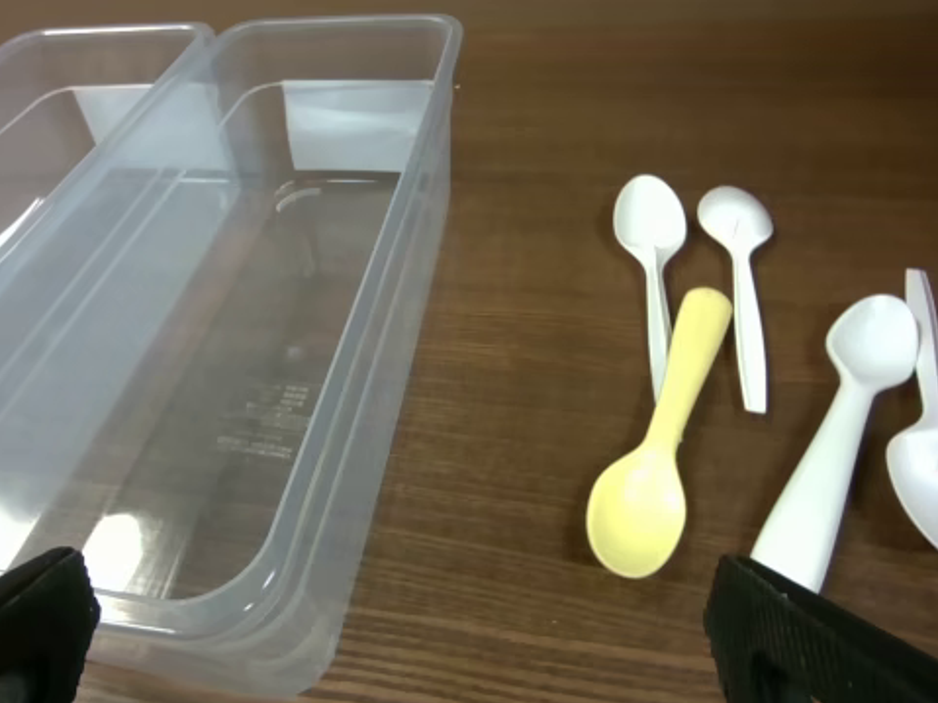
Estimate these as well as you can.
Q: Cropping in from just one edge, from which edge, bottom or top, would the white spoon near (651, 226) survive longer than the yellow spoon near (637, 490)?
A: bottom
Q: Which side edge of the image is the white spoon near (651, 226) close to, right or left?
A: right
